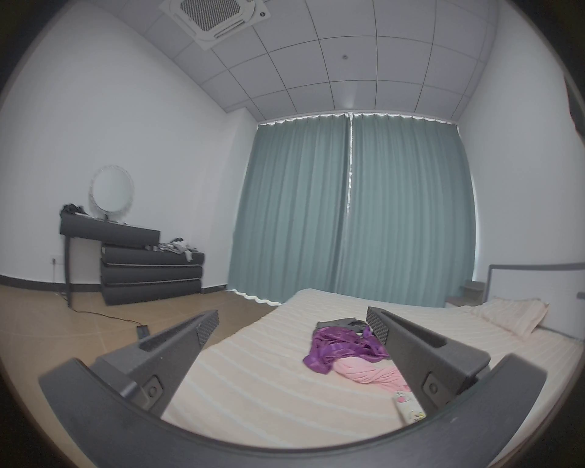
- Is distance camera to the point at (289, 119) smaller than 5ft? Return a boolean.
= False
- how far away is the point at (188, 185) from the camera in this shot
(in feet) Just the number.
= 6.2
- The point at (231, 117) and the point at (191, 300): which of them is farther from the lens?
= point at (231, 117)
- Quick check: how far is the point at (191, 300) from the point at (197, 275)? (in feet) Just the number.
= 1.1
